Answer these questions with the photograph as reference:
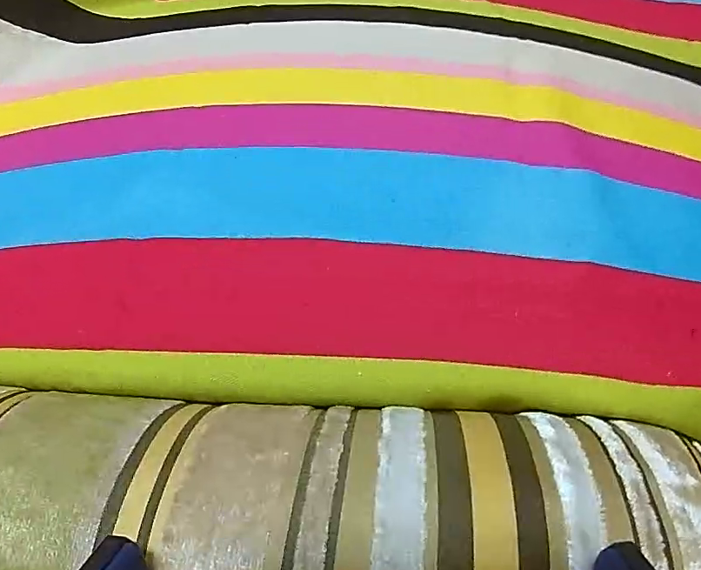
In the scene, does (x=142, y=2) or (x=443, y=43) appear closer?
(x=443, y=43)

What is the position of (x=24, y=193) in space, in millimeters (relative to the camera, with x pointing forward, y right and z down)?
(242, -169, -55)

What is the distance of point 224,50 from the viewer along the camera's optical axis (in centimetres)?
33.1

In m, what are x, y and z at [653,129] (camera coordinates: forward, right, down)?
(0.284, 0.182, -0.104)

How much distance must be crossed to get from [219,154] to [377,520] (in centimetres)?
19.6

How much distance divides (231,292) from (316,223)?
4.7 cm

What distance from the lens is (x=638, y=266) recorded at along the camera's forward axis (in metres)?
0.205

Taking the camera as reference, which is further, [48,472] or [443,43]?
[443,43]

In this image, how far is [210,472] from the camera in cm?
11.9

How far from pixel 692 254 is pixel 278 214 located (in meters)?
0.187

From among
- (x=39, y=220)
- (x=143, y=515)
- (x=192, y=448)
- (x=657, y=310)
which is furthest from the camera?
(x=39, y=220)

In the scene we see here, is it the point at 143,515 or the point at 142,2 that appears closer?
the point at 143,515

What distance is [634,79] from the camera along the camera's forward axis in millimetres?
329

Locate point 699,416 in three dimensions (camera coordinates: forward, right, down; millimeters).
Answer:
(158, 125, 42)

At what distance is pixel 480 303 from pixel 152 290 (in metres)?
0.122

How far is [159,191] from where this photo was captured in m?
0.233

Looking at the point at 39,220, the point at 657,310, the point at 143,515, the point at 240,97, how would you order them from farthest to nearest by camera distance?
the point at 240,97
the point at 39,220
the point at 657,310
the point at 143,515

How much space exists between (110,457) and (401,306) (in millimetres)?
109

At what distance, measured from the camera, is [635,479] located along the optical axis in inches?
4.86

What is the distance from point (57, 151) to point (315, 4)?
9.07 inches

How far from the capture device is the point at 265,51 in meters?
0.326

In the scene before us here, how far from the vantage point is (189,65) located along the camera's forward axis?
12.53 inches

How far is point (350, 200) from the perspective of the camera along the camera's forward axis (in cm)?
22.6
